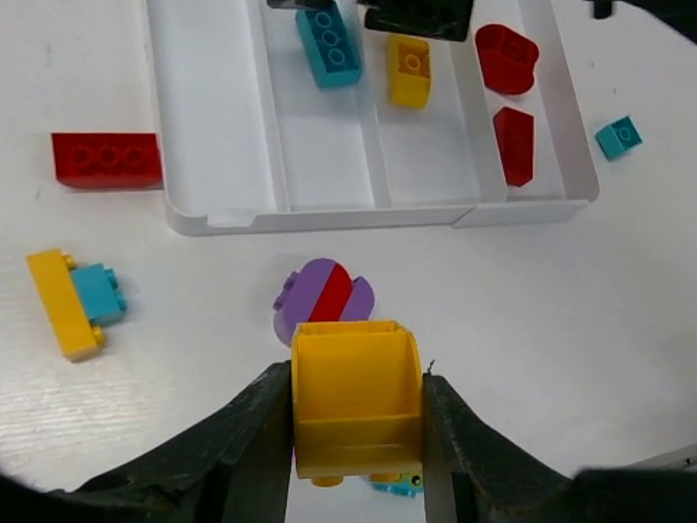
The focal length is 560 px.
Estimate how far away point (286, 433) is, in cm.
12.9
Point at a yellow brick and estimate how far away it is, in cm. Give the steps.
Pixel: (82, 337)
Edge pixels: (46, 251), (88, 356)
Size in pixels = √((88 − 46)² + (356 − 251)²) = 113 px
Physical size ≈ 6.7 cm
Distance from the camera = focal length × physical size / size in pixels = 560 × 6.7 / 113 = 33.2 cm
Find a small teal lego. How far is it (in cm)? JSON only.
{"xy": [332, 55], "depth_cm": 44.1}
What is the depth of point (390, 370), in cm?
14.0
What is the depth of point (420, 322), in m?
0.45
